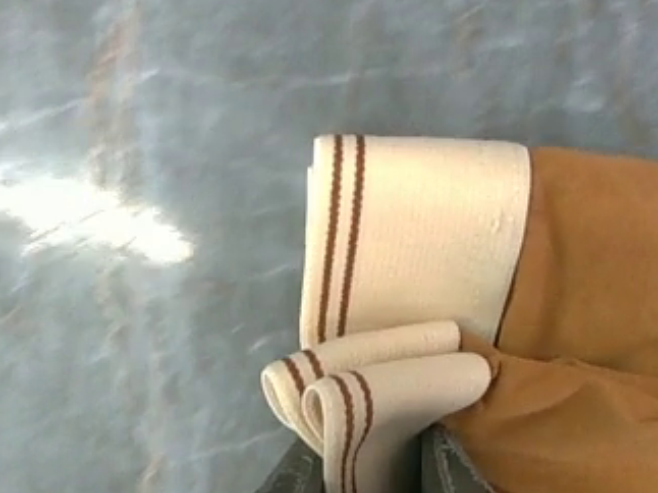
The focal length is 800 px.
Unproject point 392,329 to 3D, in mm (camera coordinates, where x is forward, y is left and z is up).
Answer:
(134, -11, -14)

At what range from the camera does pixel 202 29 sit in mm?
140

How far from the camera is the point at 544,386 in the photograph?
135mm

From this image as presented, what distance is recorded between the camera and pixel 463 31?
0.463ft

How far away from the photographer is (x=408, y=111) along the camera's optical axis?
0.144 meters

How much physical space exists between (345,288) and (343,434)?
26 millimetres

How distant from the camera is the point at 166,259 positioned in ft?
0.485

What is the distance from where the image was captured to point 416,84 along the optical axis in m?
0.143

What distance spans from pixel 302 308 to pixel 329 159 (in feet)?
0.087

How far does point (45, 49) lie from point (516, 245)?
8.5 centimetres

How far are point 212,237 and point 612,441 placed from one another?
8.0 centimetres

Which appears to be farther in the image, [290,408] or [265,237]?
[265,237]

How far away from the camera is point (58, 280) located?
0.148 metres

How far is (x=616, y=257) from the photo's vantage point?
137mm

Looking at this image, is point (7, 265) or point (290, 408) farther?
point (7, 265)

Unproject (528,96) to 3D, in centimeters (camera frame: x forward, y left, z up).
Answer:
(14.4, -3.6, 2.6)

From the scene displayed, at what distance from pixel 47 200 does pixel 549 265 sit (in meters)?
0.088

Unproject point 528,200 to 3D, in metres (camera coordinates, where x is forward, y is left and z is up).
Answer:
(0.132, -0.033, 0.007)

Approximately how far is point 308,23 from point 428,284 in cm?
4.8

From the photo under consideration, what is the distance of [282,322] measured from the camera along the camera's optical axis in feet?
0.495
